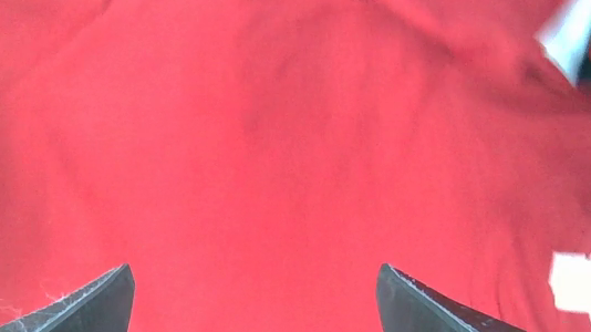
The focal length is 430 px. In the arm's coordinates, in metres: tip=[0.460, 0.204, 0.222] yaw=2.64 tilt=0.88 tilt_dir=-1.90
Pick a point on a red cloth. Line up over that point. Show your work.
Red cloth: pixel (257, 133)
Spot straight below the gripper: (309, 240)
Offset right in the picture ≈ -0.042 m
Offset up in the picture ≈ 0.090 m
Picture right, in the arm's axes = (cos(yaw), sin(yaw)) = (cos(2.64), sin(2.64)) = (-0.877, 0.481)
Picture up, in the arm's axes = (-sin(yaw), cos(yaw)) = (-0.481, -0.877)
Move = offset right × picture right + offset up × picture up = -0.042 × (-0.877, 0.481) + 0.090 × (-0.481, -0.877) = (-0.006, -0.099) m
Goal = tip + move = (0.460, 0.204) + (-0.006, -0.099) = (0.454, 0.105) m
Distance to move = √((-0.006)² + (-0.099)²) = 0.099 m
Lined up to begin with (within 0.02 m)? 0.099 ≥ 0.02, so no
